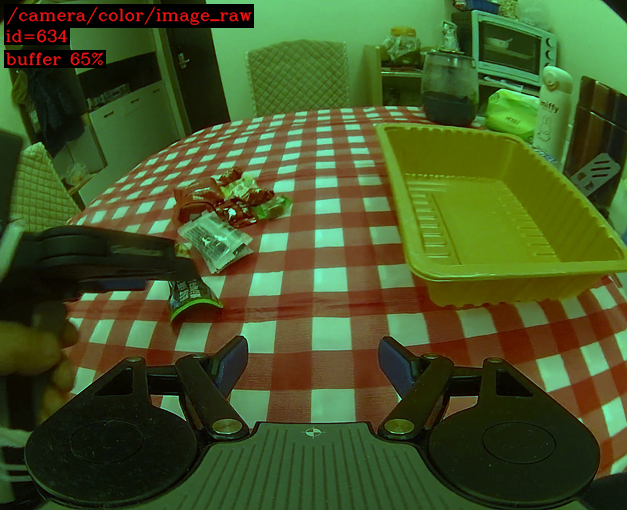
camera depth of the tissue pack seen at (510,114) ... 45.6 centimeters
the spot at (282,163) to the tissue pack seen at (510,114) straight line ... 50.2 centimeters
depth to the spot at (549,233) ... 24.1 centimeters
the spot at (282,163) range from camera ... 42.7 centimeters
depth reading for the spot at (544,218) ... 25.0 centimeters
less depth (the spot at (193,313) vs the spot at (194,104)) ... The spot at (193,313)
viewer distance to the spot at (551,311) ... 18.5 centimeters
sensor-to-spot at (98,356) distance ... 20.8 centimeters
